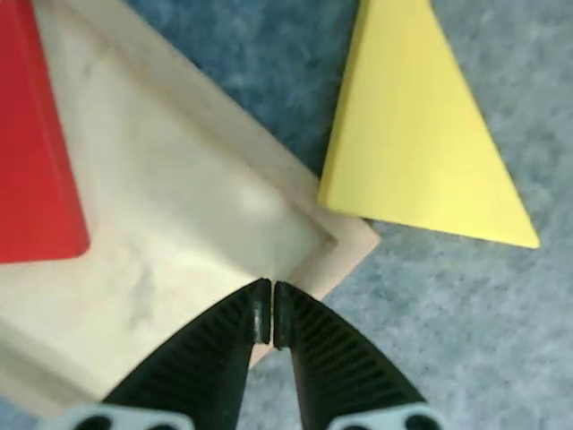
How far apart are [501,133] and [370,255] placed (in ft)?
0.171

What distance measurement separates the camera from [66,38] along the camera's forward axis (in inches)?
4.09

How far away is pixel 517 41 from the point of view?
4.28 inches

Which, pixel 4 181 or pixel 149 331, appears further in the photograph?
pixel 149 331

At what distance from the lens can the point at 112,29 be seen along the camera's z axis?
0.320 feet

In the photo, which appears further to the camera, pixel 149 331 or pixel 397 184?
pixel 149 331

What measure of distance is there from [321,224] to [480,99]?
56 millimetres

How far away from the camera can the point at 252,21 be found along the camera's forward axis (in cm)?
10.6

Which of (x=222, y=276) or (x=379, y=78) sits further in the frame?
(x=222, y=276)

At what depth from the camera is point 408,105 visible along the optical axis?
4.18 inches

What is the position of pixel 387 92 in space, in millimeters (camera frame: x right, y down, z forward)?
(23, -32, 105)

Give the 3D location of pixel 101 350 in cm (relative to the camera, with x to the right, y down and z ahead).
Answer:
(-6.4, 4.4, 13.3)

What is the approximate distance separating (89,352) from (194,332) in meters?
0.060

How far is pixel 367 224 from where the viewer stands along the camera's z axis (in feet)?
0.383

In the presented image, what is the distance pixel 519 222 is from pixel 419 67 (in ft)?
0.180

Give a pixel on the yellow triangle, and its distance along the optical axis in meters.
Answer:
(417, 133), 0.108 meters

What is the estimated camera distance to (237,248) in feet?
0.405

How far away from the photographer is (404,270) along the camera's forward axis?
12.9 cm
